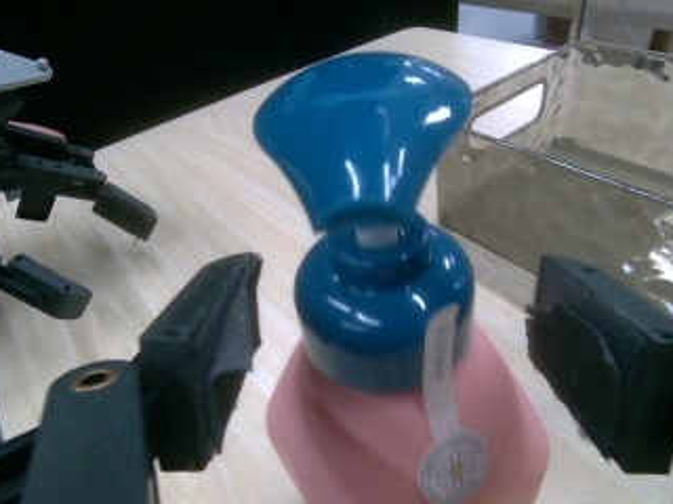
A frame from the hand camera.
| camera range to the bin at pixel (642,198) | 18 centimeters |
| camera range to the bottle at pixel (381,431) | 10 centimeters |
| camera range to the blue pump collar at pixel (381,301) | 8 centimeters |
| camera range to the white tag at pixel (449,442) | 10 centimeters |
